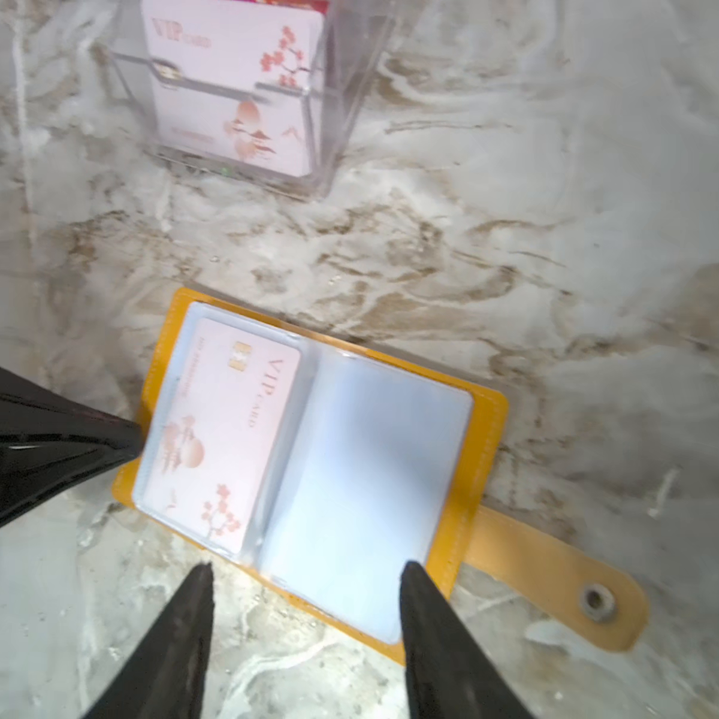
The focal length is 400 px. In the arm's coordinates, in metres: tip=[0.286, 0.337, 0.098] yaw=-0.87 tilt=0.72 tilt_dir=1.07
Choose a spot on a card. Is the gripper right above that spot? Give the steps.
Card: at (226, 413)
Where the gripper would land: (356, 524)
Gap right in the image: about -0.057 m
Gap up in the image: about 0.042 m
Image right, in the arm's axes = (cos(yaw), sin(yaw)) = (cos(-0.87), sin(-0.87)) = (0.645, -0.764)
Image up, in the arm's axes = (-sin(yaw), cos(yaw)) = (0.764, 0.645)
Move = gap right * image right + gap up * image up = -0.057 * (0.645, -0.764) + 0.042 * (0.764, 0.645) = (-0.005, 0.071) m
Target = tip + move = (0.286, 0.337) + (-0.005, 0.071) = (0.281, 0.408) m
Length of the move = sqrt((-0.005)^2 + 0.071^2) = 0.071 m
Lined up (within 0.02 m)? 0.071 >= 0.02, so no
